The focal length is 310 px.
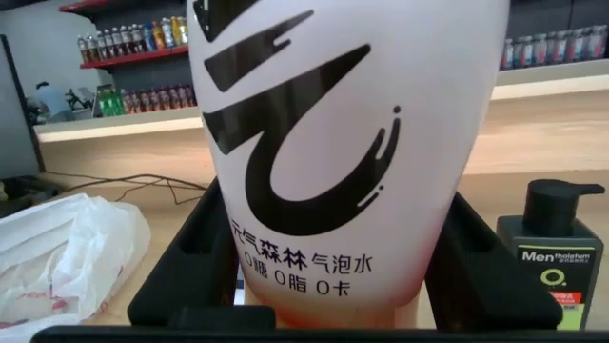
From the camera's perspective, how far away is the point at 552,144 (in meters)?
0.43

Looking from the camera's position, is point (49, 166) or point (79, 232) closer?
point (79, 232)

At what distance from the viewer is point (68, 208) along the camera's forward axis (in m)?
0.44

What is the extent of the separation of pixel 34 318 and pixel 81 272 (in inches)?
2.41

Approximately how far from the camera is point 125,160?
0.63 meters

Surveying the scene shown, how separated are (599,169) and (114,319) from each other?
0.64m

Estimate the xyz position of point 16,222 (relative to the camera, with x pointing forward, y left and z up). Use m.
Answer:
(0.421, 0.392, -0.069)

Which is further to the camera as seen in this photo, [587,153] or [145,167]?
[145,167]

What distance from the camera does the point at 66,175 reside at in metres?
0.68

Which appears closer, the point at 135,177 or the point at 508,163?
the point at 508,163

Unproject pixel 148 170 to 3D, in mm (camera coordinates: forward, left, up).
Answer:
(630, 314, 3)

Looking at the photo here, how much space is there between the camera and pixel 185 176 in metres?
0.62

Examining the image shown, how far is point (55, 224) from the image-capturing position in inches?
16.96

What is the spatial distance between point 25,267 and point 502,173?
0.69 m

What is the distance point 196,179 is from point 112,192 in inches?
8.07

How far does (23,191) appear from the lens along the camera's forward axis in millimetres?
730

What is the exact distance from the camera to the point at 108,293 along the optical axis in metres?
0.37
